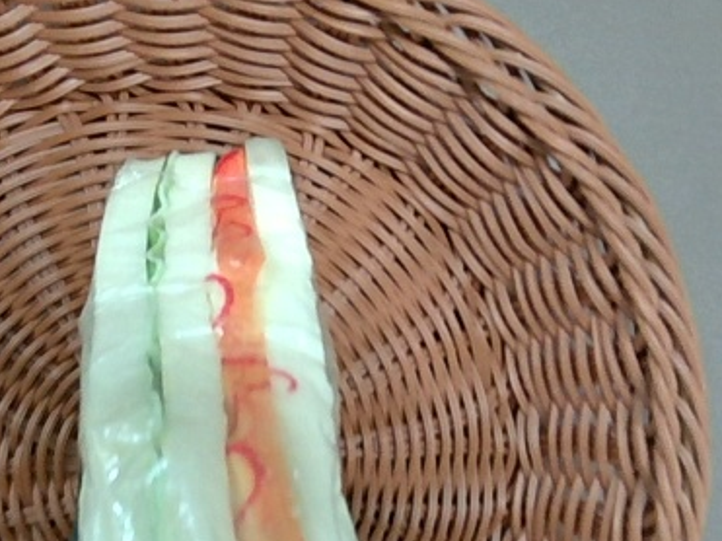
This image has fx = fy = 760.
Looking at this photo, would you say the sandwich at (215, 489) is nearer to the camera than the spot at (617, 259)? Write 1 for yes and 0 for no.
1
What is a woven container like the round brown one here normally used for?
It is normally used for holding, carrying or serving things such as bread or fruit.
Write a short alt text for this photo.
Wrapped sandwich in a brown wicker basket
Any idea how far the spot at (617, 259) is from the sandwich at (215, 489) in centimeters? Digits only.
12.3
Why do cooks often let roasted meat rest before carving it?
Resting helps the meat hold on to its juices when it is cut.
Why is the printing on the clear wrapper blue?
The printing on the wrapper isn't blue; it is red.
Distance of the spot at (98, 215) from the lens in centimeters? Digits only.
21.8
